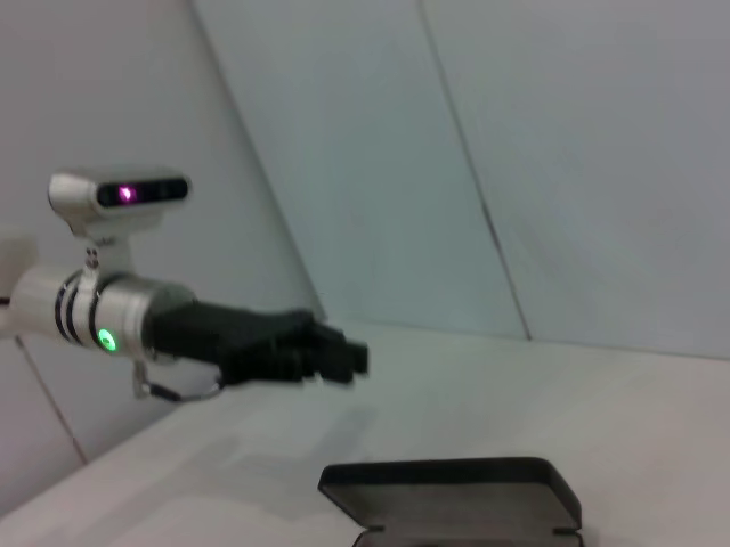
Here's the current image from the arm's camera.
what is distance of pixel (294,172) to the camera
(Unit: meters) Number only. 0.942
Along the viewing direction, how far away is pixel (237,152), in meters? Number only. 1.000
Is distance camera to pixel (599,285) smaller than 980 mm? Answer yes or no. Yes.
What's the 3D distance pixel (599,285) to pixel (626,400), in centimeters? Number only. 10.9
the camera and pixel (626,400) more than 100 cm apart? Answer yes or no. No.
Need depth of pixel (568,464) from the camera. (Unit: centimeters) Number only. 52.1
